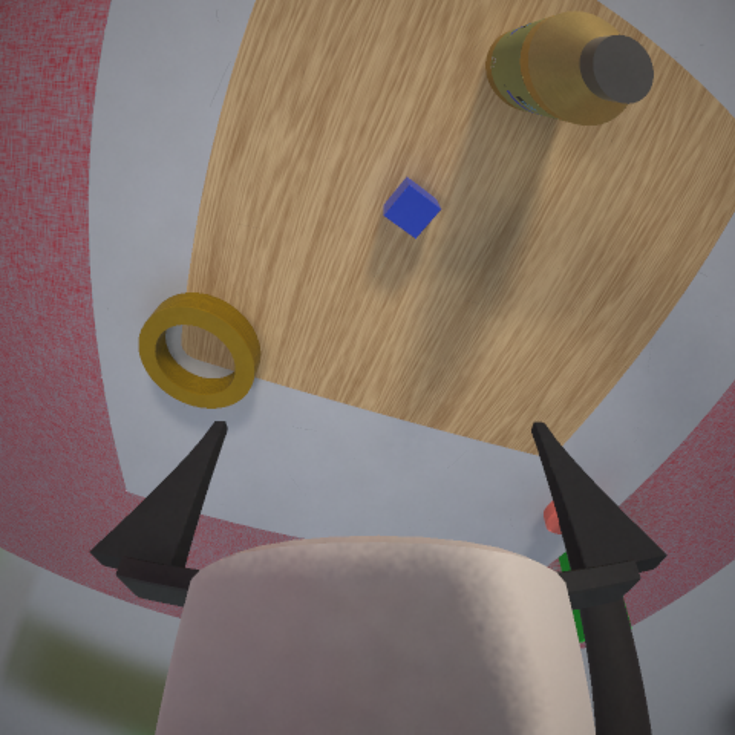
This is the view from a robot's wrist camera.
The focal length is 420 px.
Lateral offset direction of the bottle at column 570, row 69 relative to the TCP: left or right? right
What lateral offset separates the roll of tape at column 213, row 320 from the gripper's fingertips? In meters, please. 0.130 meters to the left
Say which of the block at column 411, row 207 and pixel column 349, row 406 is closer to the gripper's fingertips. the block at column 411, row 207
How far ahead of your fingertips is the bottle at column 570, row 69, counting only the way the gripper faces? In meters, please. about 0.097 meters
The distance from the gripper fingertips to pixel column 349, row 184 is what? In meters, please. about 0.207 meters
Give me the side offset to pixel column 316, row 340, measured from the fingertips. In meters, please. 0.052 meters to the left
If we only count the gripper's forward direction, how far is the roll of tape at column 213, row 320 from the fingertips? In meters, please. about 0.182 meters
